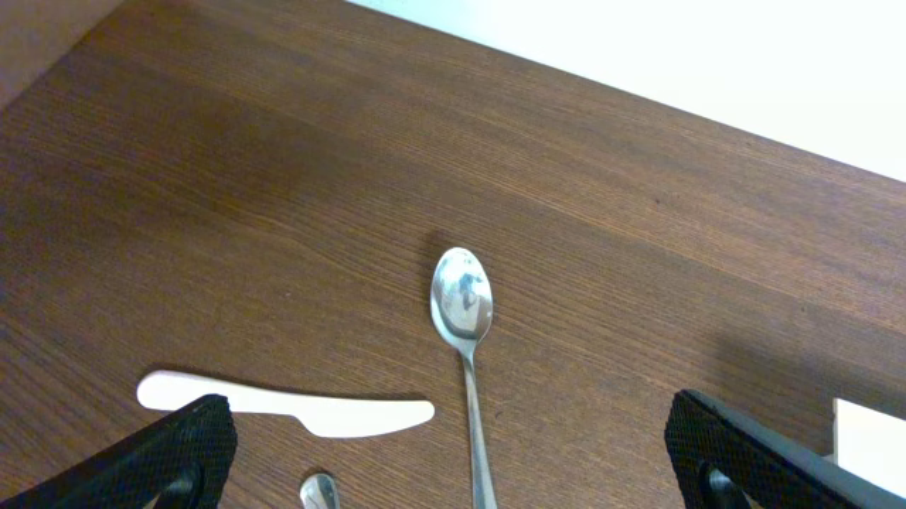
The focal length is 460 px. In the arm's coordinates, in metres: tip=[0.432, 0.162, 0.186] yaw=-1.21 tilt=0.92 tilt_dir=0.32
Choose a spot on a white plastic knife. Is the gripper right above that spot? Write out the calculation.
White plastic knife: at (283, 403)
Spot straight below the gripper: (433, 462)
Gap right in the picture ≈ -0.093 m
Gap up in the picture ≈ 0.032 m
Picture right, in the arm's axes = (cos(yaw), sin(yaw)) = (cos(-1.21), sin(-1.21)) = (0.353, -0.936)
Picture up, in the arm's axes = (-sin(yaw), cos(yaw)) = (0.936, 0.353)
Move = gap right × picture right + gap up × picture up = -0.093 × (0.353, -0.936) + 0.032 × (0.936, 0.353) = (-0.003, 0.098) m
New position = tip + move = (0.432, 0.162) + (-0.003, 0.098) = (0.429, 0.260) m
Length of the move = √((-0.003)² + 0.098²) = 0.098 m
Lined up (within 0.02 m)? 0.098 ≥ 0.02, so no
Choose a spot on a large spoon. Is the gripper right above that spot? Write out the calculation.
Large spoon: at (463, 306)
Spot straight below the gripper: (433, 462)
Gap right in the picture ≈ 0.016 m
Gap up in the picture ≈ 0.092 m
Picture right, in the arm's axes = (cos(yaw), sin(yaw)) = (cos(-1.21), sin(-1.21)) = (0.353, -0.936)
Picture up, in the arm's axes = (-sin(yaw), cos(yaw)) = (0.936, 0.353)
Move = gap right × picture right + gap up × picture up = 0.016 × (0.353, -0.936) + 0.092 × (0.936, 0.353) = (0.092, 0.017) m
New position = tip + move = (0.432, 0.162) + (0.092, 0.017) = (0.524, 0.179) m
Length of the move = √(0.092² + 0.017²) = 0.094 m
Lined up (within 0.02 m)? 0.094 ≥ 0.02, so no
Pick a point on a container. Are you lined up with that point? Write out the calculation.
Container: at (865, 433)
Spot straight below the gripper: (433, 462)
Gap right in the picture ≈ 0.222 m
Gap up in the picture ≈ 0.013 m
Picture right, in the arm's axes = (cos(yaw), sin(yaw)) = (cos(-1.21), sin(-1.21)) = (0.353, -0.936)
Picture up, in the arm's axes = (-sin(yaw), cos(yaw)) = (0.936, 0.353)
Move = gap right × picture right + gap up × picture up = 0.222 × (0.353, -0.936) + 0.013 × (0.936, 0.353) = (0.091, -0.203) m
New position = tip + move = (0.432, 0.162) + (0.091, -0.203) = (0.523, -0.041) m
Length of the move = √(0.091² + (-0.203)²) = 0.222 m
Lined up (within 0.02 m)? 0.222 ≥ 0.02, so no
